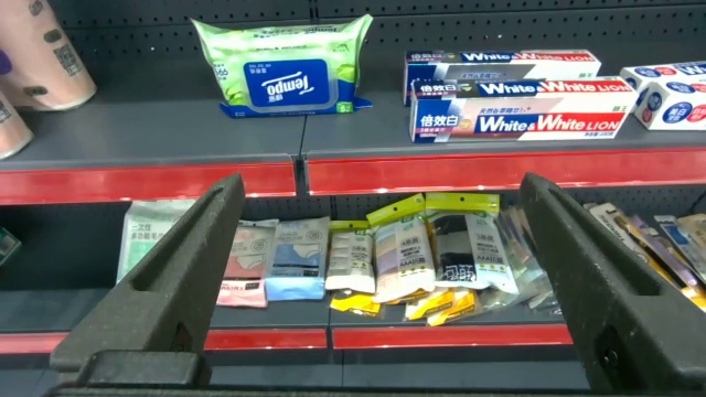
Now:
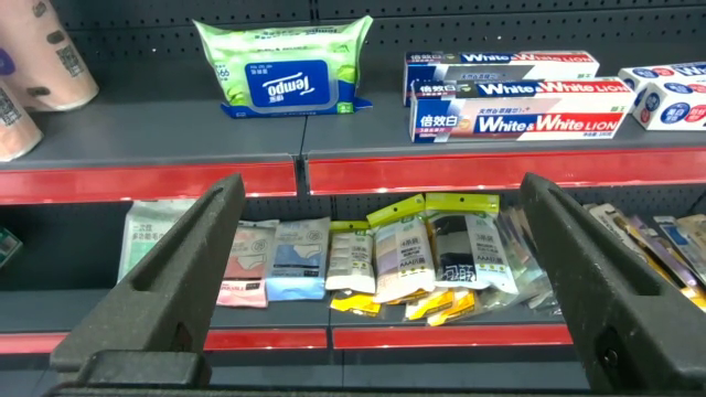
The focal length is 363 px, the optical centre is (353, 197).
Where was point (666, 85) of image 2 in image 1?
[668, 84]
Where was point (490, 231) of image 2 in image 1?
[490, 230]
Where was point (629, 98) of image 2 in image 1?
[631, 98]
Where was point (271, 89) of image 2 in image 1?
[271, 89]
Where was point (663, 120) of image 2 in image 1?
[665, 120]
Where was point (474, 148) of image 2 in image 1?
[475, 148]
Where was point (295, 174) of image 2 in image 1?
[294, 174]
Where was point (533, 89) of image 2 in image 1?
[534, 89]
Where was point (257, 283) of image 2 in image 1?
[257, 283]
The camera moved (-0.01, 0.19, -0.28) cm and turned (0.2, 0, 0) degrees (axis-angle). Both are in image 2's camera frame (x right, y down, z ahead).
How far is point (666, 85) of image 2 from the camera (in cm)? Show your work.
In image 1: (668, 84)
Lens distortion: small
With the camera's turn undone = (668, 84) rotated by (-0.2, 0, 0) degrees = (668, 85)
Shift in x = 668 - 666 = 2 px, too small to triangulate
Estimated depth ~ 39.7 cm
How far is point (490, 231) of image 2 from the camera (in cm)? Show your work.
In image 1: (490, 230)
Lens distortion: small
With the camera's turn undone = (490, 230) rotated by (-0.2, 0, 0) degrees = (490, 231)
Shift in x = 490 - 490 = 0 px, too small to triangulate
Estimated depth ~ 71.5 cm
